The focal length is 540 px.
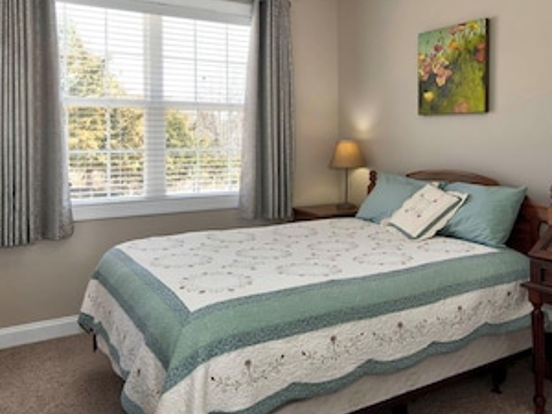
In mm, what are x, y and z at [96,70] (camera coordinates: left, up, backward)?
(1219, 950, -3694)

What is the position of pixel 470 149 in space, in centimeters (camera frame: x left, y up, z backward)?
(-129, 39, -346)

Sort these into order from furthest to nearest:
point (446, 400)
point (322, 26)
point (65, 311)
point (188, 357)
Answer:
1. point (322, 26)
2. point (65, 311)
3. point (446, 400)
4. point (188, 357)

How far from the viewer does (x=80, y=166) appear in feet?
12.2

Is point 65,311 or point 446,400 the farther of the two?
point 65,311

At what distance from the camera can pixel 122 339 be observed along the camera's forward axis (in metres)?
2.39

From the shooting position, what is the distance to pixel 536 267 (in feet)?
8.01

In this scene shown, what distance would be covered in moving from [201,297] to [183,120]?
2228 mm

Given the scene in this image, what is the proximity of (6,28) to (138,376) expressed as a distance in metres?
2.34

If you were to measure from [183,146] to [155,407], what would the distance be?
2429 millimetres

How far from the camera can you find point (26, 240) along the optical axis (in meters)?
3.45

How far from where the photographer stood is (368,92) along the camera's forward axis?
4292mm

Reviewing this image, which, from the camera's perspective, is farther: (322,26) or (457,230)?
(322,26)

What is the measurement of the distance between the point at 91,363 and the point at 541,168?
286 cm

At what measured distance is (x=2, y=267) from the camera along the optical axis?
355cm

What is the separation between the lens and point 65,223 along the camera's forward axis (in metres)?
3.56

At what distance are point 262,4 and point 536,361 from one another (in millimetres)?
3070

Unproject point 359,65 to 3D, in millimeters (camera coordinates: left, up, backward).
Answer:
(-711, 1200, -4363)

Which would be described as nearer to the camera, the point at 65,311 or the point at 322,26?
the point at 65,311

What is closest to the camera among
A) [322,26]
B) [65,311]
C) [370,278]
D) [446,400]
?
[370,278]

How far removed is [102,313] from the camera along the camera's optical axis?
8.95ft

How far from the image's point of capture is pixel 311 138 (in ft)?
15.0

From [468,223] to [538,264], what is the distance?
0.58m
